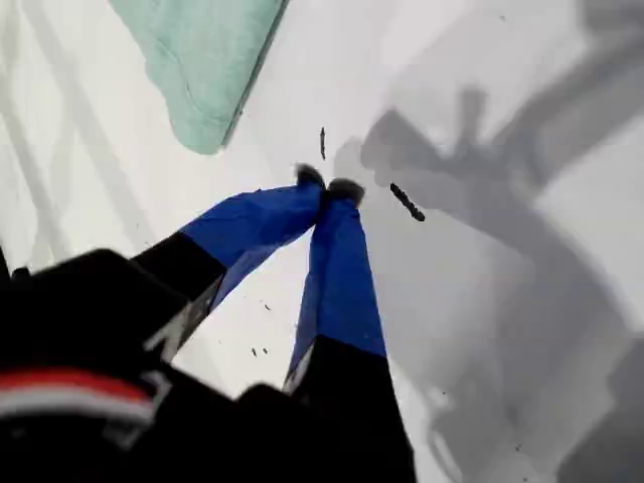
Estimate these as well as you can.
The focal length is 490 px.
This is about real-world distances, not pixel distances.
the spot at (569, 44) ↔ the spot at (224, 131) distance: 0.168 m
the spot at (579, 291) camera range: 0.156 m
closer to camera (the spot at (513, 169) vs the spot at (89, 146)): the spot at (513, 169)
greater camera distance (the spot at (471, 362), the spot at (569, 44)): the spot at (471, 362)
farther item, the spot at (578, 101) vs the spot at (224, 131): the spot at (224, 131)
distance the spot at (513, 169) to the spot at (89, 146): 0.335 m
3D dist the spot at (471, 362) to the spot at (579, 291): 0.051 m
